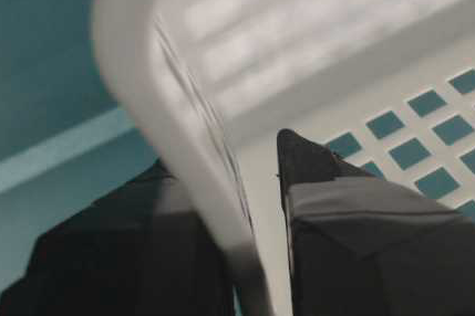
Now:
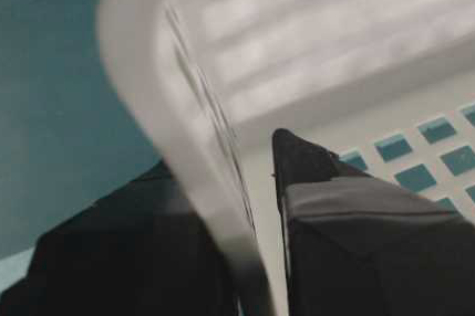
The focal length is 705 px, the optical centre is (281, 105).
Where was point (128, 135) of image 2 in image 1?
[67, 75]
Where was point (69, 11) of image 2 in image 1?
out of view
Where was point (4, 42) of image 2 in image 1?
out of view
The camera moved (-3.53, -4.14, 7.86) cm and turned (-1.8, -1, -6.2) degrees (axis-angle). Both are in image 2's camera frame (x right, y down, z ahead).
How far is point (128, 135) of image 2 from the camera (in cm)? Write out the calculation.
Same point in image 1: (67, 75)
Lens distortion: small
With the camera's turn undone = (67, 75) rotated by (1.8, 1, 6.2) degrees = (86, 31)
Parallax in y = 31 - 135 = -104 px
Pixels from centre = 31 - 105 = -74 px
Depth = (focal length * move down - pixels from centre * move ahead) / parallax = (705 * (-4.14) - (-74) * 7.86) / (-104) = (-2918.7 - (-581.64)) / (-104) = -2337.06 / (-104) = 22.5 cm
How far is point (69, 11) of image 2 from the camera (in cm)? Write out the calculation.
Same point in image 1: out of view, so can't triangulate
Depth ≈ 20.2 cm
